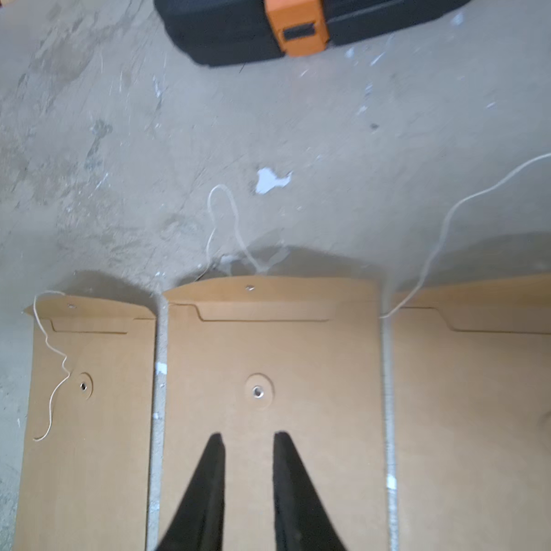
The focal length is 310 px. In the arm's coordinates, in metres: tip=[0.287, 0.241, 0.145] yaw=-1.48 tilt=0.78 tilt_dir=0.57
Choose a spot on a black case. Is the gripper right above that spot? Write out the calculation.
Black case: at (222, 31)
Going straight down, the gripper lands at: (327, 392)
Gap right in the picture ≈ -0.062 m
Gap up in the picture ≈ 0.258 m
Picture right, in the arm's axes = (cos(yaw), sin(yaw)) = (cos(-1.48), sin(-1.48)) = (0.091, -0.996)
Picture up, in the arm's axes = (-sin(yaw), cos(yaw)) = (0.996, 0.091)
Move = gap right · picture right + gap up · picture up = -0.062 · (0.091, -0.996) + 0.258 · (0.996, 0.091) = (0.251, 0.085) m
New position = tip + move = (0.287, 0.241) + (0.251, 0.085) = (0.538, 0.326) m
Length of the move = √(0.251² + 0.085²) = 0.265 m
Lined up (within 0.02 m)? 0.265 ≥ 0.02, so no
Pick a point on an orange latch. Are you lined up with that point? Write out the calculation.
Orange latch: at (295, 18)
Going straight down, the gripper lands at: (327, 392)
Gap right in the picture ≈ -0.003 m
Gap up in the picture ≈ 0.244 m
Picture right, in the arm's axes = (cos(yaw), sin(yaw)) = (cos(-1.48), sin(-1.48)) = (0.091, -0.996)
Picture up, in the arm's axes = (-sin(yaw), cos(yaw)) = (0.996, 0.091)
Move = gap right · picture right + gap up · picture up = -0.003 · (0.091, -0.996) + 0.244 · (0.996, 0.091) = (0.243, 0.025) m
New position = tip + move = (0.287, 0.241) + (0.243, 0.025) = (0.530, 0.266) m
Length of the move = √(0.243² + 0.025²) = 0.244 m
Lined up (within 0.02 m)? 0.244 ≥ 0.02, so no
